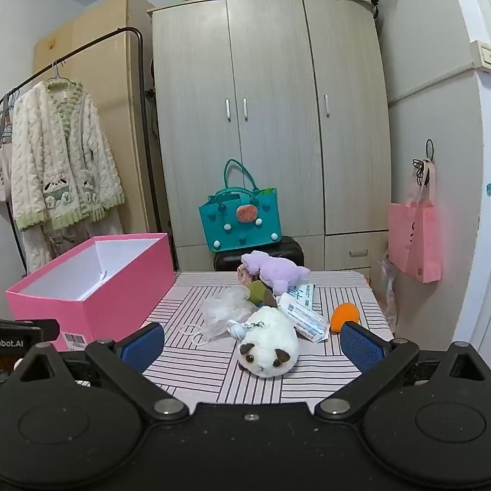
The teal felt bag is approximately 299 mm in width.
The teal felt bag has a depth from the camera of 1039 mm.
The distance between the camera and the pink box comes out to 343 mm.
